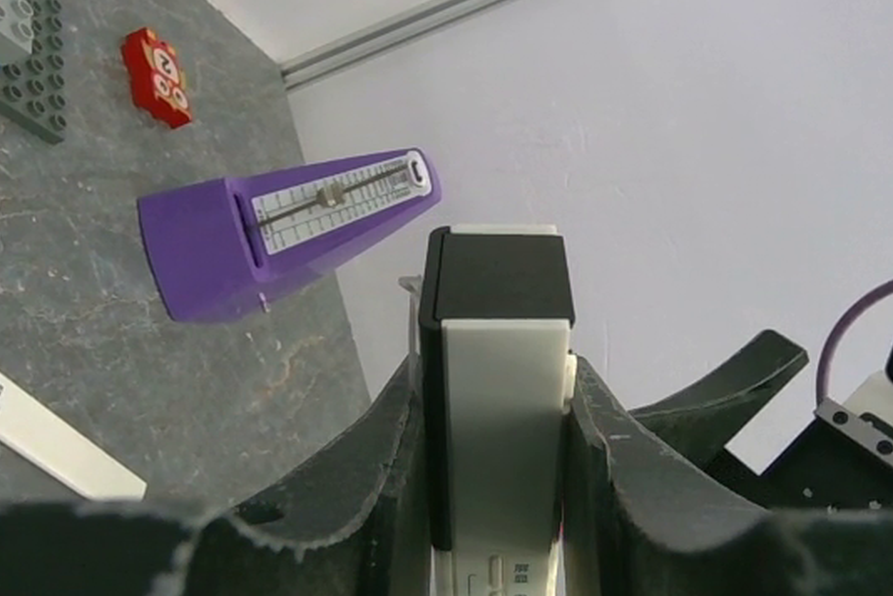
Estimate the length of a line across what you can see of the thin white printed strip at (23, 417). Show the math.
Physical span ≈ 2.6 cm
Edge pixels: (4, 444), (37, 400)
Span in the image = √((37 − 4)² + (444 − 400)²) = 55 px
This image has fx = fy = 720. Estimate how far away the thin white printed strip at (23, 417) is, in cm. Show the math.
Depth = focal length × physical span / span in the image = 720 × 2.6 / 55 = 34.0 cm
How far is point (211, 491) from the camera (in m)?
0.475
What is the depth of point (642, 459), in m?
0.092
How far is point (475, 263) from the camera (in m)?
0.113
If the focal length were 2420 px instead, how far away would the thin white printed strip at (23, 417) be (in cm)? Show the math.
Depth = focal length × physical span / span in the image = 2420 × 2.6 / 55 = 114.4 cm
